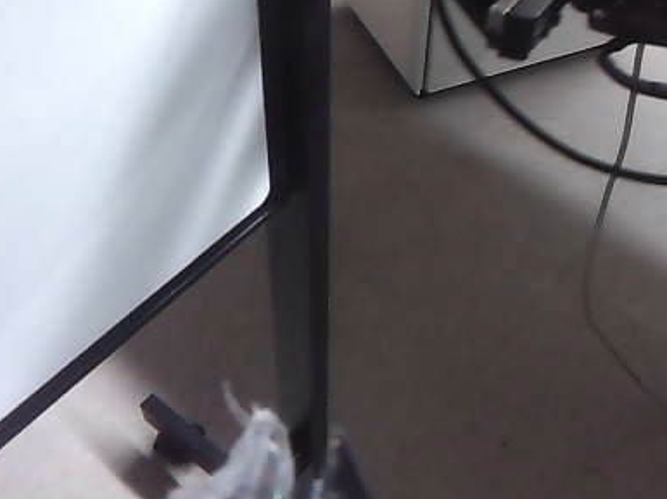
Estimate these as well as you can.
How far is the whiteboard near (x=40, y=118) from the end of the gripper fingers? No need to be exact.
approximately 241 millimetres
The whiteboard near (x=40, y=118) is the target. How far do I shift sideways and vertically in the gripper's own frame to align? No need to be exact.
left: 121 millimetres, then down: 56 millimetres
